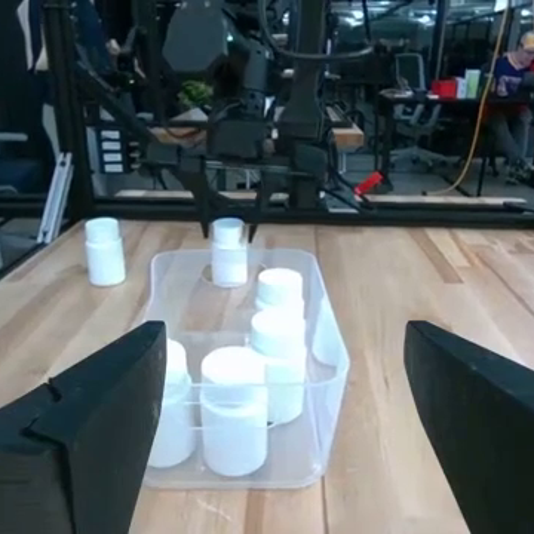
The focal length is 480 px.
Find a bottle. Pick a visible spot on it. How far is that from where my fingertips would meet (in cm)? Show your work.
Where the fingertips would meet: at (299, 350), depth ≈ 10.9 cm
Bottle: at (103, 236), depth ≈ 52.2 cm
Forward = object depth − fingertip depth = 52.2 − 10.9 = 41.3 cm
Right of the fingertips ≈ -17.2 cm
Down from the fingertips ≈ -5.3 cm
Total distance = √(forward² + right² + down²) = √(41.3² + (-17.2)² + (-5.3)²) = 45.1 cm
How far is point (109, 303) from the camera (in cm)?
50.1
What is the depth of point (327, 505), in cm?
27.2
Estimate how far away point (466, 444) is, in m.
0.08
